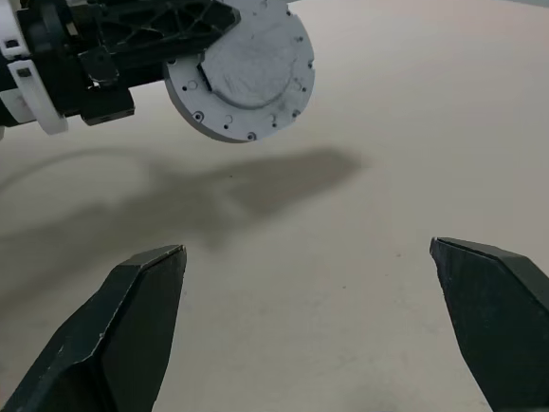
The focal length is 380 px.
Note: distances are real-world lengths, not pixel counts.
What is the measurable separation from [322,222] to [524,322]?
0.507ft

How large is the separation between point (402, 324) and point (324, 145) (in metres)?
0.150

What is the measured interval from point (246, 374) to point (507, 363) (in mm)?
110

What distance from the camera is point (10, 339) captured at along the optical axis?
17.7 centimetres

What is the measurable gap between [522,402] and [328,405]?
0.090 m

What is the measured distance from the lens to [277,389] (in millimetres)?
151

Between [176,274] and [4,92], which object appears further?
[4,92]

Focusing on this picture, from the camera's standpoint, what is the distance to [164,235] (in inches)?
8.65

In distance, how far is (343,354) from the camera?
16.0cm

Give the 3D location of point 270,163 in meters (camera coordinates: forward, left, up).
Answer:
(0.266, 0.003, 0.030)

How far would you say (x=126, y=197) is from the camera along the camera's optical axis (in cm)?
24.9

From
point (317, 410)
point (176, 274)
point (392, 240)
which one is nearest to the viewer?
point (176, 274)

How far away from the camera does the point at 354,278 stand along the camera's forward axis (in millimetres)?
190

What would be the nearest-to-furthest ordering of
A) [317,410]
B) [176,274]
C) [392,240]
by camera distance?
[176,274], [317,410], [392,240]

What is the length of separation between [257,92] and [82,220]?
0.139m

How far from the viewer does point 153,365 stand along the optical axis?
0.075 m

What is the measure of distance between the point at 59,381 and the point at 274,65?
0.184 meters

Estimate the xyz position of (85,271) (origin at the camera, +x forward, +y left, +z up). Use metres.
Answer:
(0.205, 0.106, -0.037)

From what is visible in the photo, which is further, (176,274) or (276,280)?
(276,280)

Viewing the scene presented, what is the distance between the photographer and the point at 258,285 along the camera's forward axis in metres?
0.192

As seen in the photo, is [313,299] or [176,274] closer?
[176,274]

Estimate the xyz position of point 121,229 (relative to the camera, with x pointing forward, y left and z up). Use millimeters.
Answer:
(226, 94, -15)

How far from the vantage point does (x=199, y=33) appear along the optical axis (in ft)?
0.572
